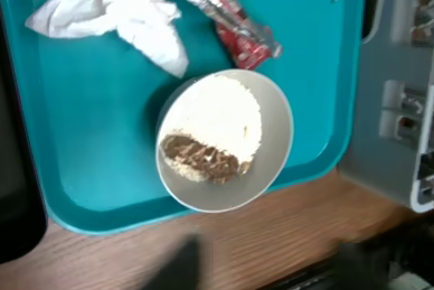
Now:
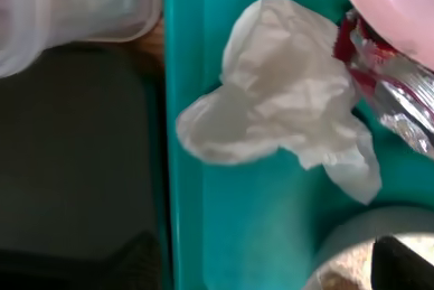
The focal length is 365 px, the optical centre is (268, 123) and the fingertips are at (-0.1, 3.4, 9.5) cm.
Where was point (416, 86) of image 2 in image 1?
out of view
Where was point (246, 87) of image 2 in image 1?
out of view
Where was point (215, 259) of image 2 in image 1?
[69, 162]
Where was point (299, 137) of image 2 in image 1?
[133, 15]
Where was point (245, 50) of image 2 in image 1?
out of view
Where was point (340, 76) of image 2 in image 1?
out of view
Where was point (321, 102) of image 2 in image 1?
out of view
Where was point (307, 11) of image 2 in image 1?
out of view
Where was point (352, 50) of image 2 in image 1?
out of view
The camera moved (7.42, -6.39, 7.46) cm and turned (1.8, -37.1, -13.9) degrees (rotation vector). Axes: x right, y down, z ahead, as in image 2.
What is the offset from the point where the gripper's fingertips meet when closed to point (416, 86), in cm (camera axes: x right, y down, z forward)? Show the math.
Same point in image 1: out of view, so can't triangulate
Estimated depth ≈ 13.0 cm
Right of the camera = (x - centre x) · depth / focal length = (416 - 268) · 13.0 / 365 = 5.3 cm
Down from the camera = (y - centre y) · depth / focal length = (86 - 123) · 13.0 / 365 = -1.3 cm
From the fingertips = (right, down, depth) - fingertips = (5.3, -1.3, 13.0) - (-0.1, 3.4, 9.5) = (5.4, -4.7, 3.5) cm
Between the fingers? no
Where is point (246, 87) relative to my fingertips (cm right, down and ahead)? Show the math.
Same point in image 1: out of view, so can't triangulate
Estimated depth ≈ 15.8 cm
Right of the camera = (x - centre x) · depth / focal length = (246 - 268) · 15.8 / 365 = -1.0 cm
Down from the camera = (y - centre y) · depth / focal length = (87 - 123) · 15.8 / 365 = -1.6 cm
From the fingertips = (right, down, depth) - fingertips = (-1.0, -1.6, 15.8) - (-0.1, 3.4, 9.5) = (-0.9, -5.0, 6.3) cm
Between the fingers? no
